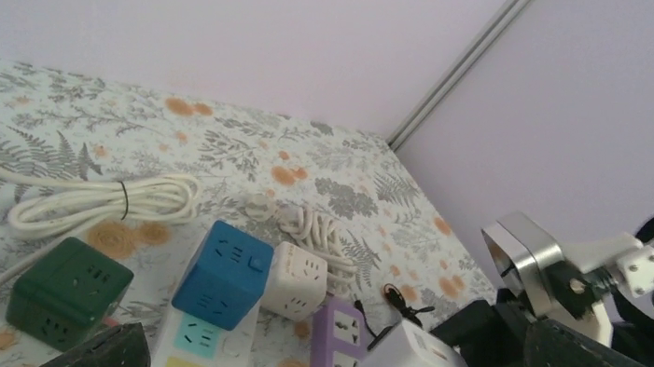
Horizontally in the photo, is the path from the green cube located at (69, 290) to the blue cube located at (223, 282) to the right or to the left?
right
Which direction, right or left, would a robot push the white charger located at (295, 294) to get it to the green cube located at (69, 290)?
left
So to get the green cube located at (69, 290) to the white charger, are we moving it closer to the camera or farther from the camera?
farther
